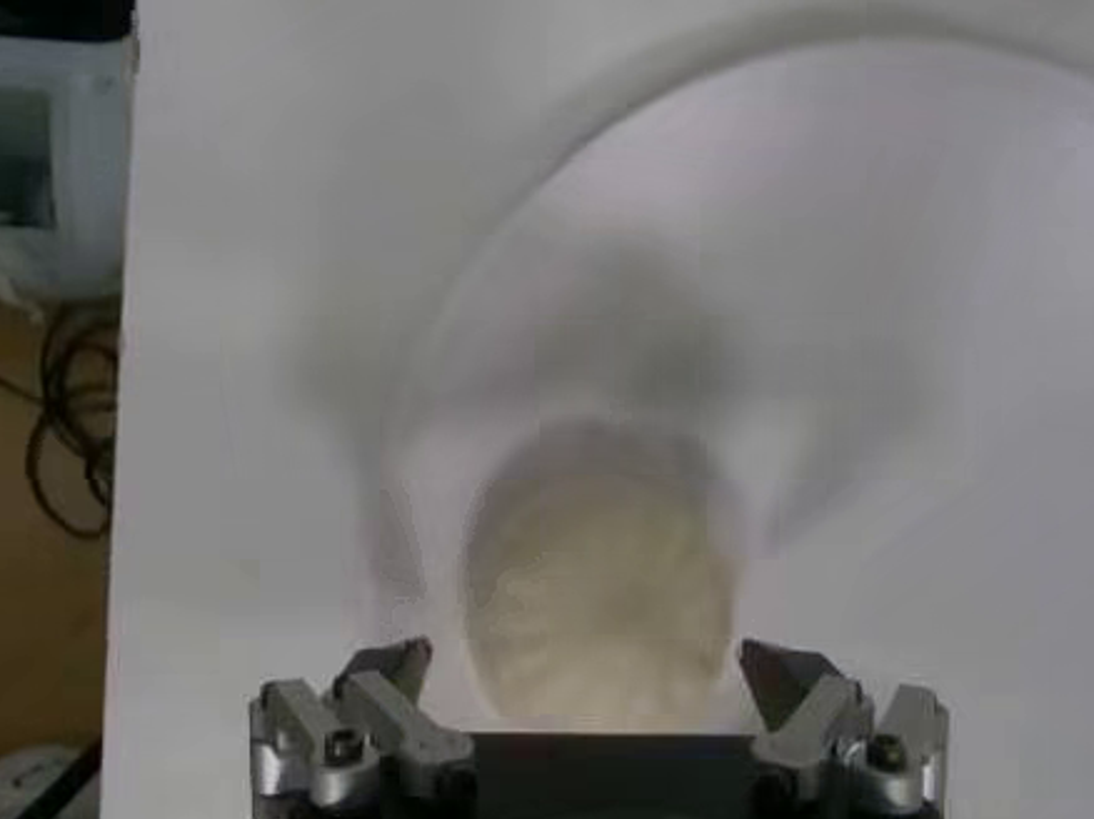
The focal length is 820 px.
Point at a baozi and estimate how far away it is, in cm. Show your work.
Position in the image: (598, 580)
Endpoints: (468, 603), (730, 603)
Span in pixels = 730 - 468 = 262 px
Actual span ≈ 8.4 cm
Depth = focal length · actual span / span in pixels = 820 · 8.4 / 262 = 26.3 cm
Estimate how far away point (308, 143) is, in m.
0.26
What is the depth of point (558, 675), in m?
0.26
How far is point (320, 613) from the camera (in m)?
0.26
